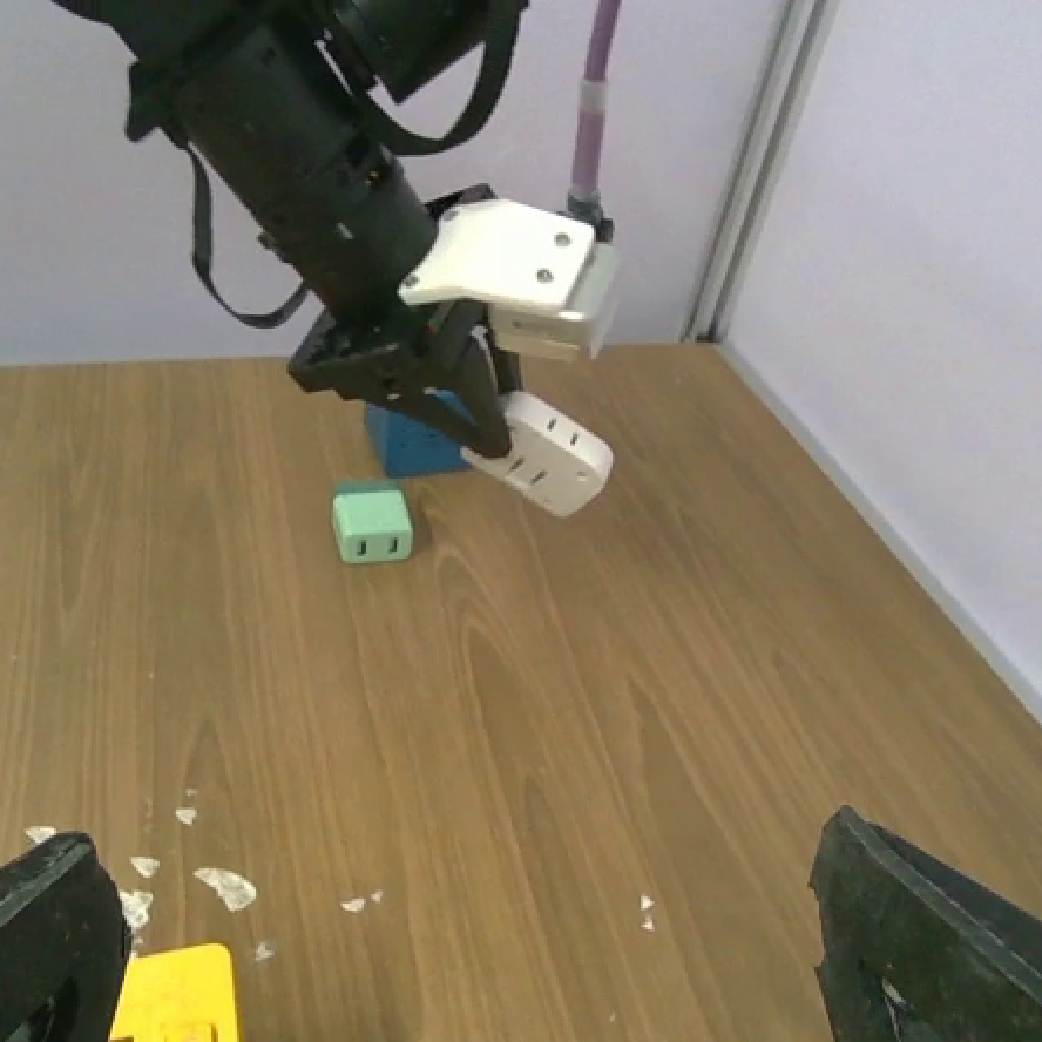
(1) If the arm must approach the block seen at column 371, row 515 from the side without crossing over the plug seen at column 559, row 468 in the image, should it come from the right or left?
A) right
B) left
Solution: B
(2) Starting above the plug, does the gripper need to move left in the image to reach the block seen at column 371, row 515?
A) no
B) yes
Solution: B
